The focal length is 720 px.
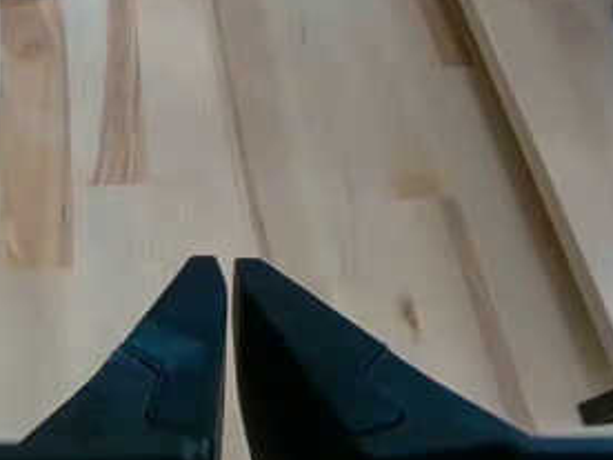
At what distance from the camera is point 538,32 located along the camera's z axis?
1.487 feet

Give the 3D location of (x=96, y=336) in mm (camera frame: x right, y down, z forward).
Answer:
(-103, 53, 348)

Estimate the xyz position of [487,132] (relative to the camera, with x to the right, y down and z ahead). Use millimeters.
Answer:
(109, -61, 468)

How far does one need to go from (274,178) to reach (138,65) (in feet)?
0.366

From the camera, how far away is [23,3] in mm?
433

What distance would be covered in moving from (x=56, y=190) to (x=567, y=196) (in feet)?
0.879

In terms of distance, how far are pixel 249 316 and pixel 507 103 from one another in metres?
0.369

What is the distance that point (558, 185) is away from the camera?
1.316 ft

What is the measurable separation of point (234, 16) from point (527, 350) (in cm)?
26.4

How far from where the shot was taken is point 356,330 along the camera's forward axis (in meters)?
0.083

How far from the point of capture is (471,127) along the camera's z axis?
46.6 centimetres

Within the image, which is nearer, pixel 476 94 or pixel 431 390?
pixel 431 390

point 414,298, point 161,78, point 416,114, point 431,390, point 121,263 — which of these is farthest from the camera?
point 416,114

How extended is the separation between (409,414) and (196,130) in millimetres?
367

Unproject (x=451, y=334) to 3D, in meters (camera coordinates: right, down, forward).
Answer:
(0.072, 0.053, 0.396)

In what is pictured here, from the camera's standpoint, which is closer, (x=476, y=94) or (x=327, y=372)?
(x=327, y=372)

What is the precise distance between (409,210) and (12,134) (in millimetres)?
231

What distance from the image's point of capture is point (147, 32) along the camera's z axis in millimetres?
444

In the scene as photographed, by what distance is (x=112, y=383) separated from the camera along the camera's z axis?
0.219 feet

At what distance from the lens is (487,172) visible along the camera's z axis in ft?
1.483

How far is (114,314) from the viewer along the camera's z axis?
0.355 metres

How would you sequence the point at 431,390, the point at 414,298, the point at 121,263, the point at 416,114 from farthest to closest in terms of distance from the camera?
1. the point at 416,114
2. the point at 414,298
3. the point at 121,263
4. the point at 431,390
